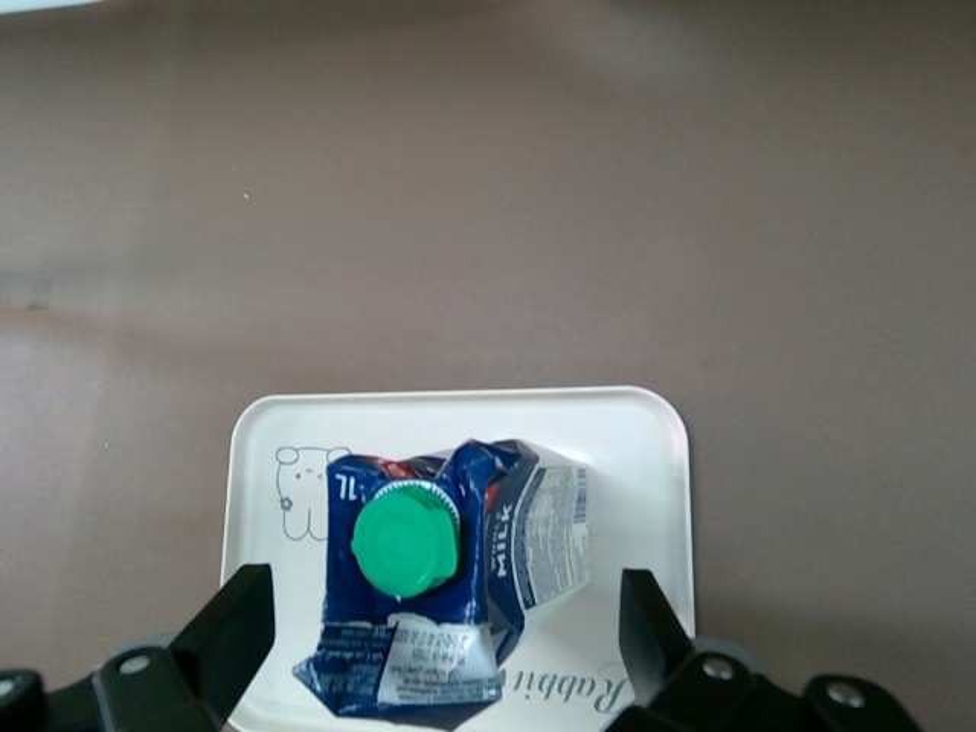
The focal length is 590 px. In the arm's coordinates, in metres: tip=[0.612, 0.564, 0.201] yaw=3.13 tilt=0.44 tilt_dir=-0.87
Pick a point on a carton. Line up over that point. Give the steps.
Carton: pixel (443, 610)
Spot straight below the gripper: (462, 579)
Error right in the picture ≈ -0.006 m
Error up in the picture ≈ -0.009 m
Picture right, in the arm's axes = (cos(yaw), sin(yaw)) = (cos(3.13), sin(3.13)) = (-1.000, 0.012)
Picture up, in the arm's axes = (-sin(yaw), cos(yaw)) = (-0.012, -1.000)
Move = error right · picture right + error up · picture up = -0.006 · (-1.000, 0.012) + (-0.009) · (-0.012, -1.000) = (0.006, 0.009) m
New position = tip + move = (0.612, 0.564) + (0.006, 0.009) = (0.618, 0.573) m
Distance to move = √(0.006² + 0.009²) = 0.011 m
Already lined up (within 0.02 m)? 0.011 < 0.02, so yes
